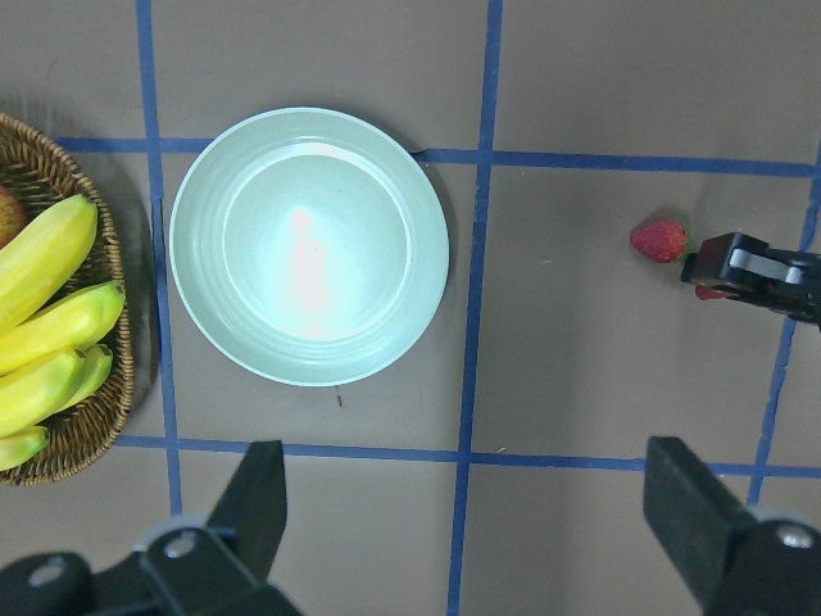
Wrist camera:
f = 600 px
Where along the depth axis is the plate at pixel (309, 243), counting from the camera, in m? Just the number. 0.439
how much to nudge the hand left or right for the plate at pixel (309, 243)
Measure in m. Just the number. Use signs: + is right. -0.099
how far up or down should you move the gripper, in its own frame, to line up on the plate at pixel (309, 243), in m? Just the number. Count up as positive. 0.026
